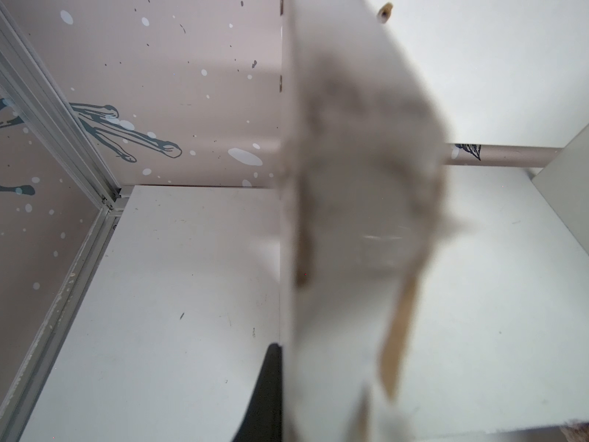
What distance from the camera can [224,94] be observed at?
39.1cm

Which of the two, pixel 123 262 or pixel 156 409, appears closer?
pixel 156 409

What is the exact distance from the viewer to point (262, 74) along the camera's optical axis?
37.3 centimetres

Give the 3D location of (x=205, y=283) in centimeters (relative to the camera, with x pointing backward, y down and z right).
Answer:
(-38.5, 8.9, -13.5)

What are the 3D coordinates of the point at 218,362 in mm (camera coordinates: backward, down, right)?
(-328, 170, -97)

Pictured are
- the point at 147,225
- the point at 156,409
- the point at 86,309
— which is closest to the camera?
the point at 156,409

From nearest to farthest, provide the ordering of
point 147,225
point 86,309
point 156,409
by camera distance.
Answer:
1. point 156,409
2. point 86,309
3. point 147,225

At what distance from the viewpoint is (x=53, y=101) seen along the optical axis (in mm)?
372

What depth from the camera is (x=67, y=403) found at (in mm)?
300

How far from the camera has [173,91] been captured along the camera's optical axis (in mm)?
383

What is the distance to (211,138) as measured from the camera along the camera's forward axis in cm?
44.5

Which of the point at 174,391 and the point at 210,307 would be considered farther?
the point at 210,307

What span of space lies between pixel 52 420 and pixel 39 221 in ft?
0.828

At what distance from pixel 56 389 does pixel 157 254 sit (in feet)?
0.590

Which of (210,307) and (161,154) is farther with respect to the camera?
(161,154)

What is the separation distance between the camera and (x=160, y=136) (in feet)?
1.432

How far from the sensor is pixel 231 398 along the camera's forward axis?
12.08 inches

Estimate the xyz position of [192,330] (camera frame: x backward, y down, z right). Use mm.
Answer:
(-347, 140, -138)

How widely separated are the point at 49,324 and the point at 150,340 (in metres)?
0.181

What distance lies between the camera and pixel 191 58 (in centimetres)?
35.2

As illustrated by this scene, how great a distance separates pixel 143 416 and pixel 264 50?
0.456 m

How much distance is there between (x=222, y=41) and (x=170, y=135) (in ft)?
0.581

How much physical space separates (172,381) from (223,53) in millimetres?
409
